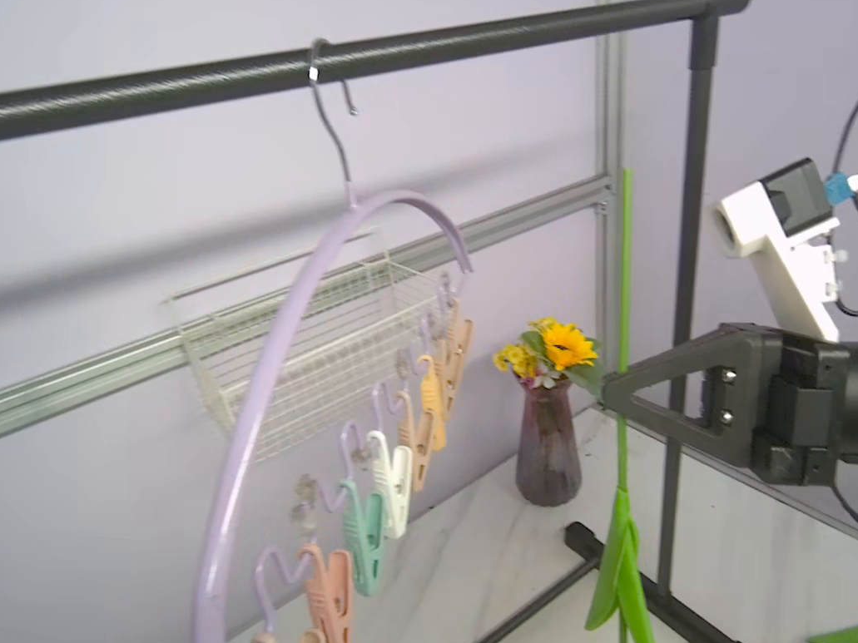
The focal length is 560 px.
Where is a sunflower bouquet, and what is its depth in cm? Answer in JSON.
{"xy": [552, 357], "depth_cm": 72.0}
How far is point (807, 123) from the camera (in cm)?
67.5
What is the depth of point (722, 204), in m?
0.283
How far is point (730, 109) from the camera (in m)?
0.742
